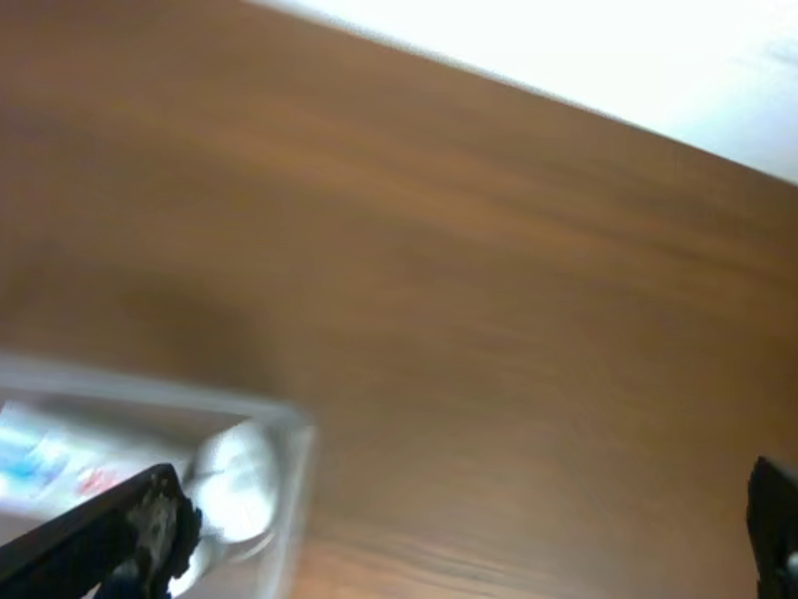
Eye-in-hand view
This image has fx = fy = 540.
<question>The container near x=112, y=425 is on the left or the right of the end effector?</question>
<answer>The container near x=112, y=425? left.</answer>
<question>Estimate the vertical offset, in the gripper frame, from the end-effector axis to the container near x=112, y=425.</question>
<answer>The gripper should go 168 millimeters down.</answer>
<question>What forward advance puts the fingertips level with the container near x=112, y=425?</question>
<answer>Approximately 234 millimeters.</answer>
